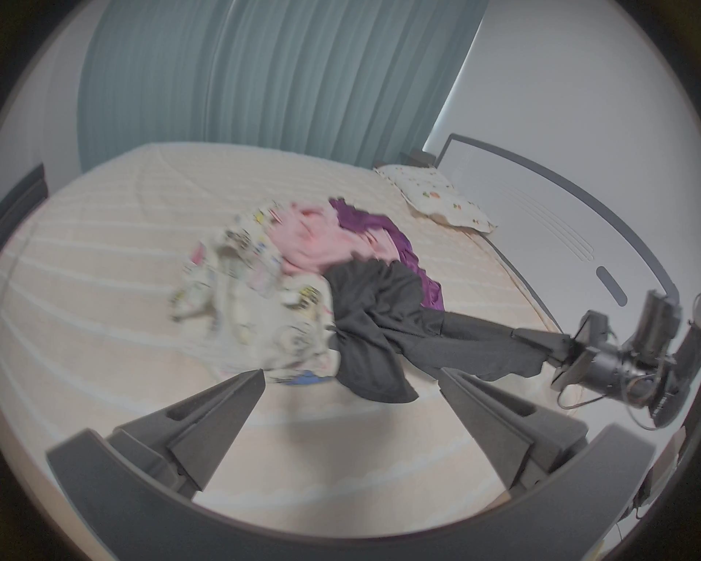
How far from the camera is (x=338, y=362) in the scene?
18.7 centimetres

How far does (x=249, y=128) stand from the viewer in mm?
1043

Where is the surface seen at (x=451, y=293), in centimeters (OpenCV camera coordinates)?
(23.1, 3.1, 39.8)

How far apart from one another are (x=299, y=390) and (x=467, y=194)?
1161 millimetres

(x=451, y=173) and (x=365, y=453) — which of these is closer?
(x=365, y=453)

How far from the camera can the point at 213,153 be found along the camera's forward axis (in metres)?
0.654

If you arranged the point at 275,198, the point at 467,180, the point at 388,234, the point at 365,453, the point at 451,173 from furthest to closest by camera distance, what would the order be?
the point at 451,173 > the point at 467,180 > the point at 275,198 > the point at 388,234 > the point at 365,453

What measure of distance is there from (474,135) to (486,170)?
1.027ft

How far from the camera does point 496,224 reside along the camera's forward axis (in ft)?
2.391

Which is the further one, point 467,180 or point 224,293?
point 467,180

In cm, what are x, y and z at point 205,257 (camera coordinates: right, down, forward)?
(-19.6, -3.0, 21.9)

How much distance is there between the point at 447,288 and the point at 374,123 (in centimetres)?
144.3

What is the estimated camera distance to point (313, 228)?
0.804ft

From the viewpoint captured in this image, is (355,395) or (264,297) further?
(355,395)

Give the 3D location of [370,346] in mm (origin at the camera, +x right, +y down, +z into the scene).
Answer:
(24, 75, 209)

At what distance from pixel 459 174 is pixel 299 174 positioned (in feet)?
3.008

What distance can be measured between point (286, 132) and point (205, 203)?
118.1 cm

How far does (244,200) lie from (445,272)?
0.543 meters

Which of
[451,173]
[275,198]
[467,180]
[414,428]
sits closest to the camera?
[414,428]

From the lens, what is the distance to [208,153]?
650mm

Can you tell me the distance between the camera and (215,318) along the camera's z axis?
157 millimetres

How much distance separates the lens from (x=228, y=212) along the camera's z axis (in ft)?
1.204

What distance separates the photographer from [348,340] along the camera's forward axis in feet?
0.676
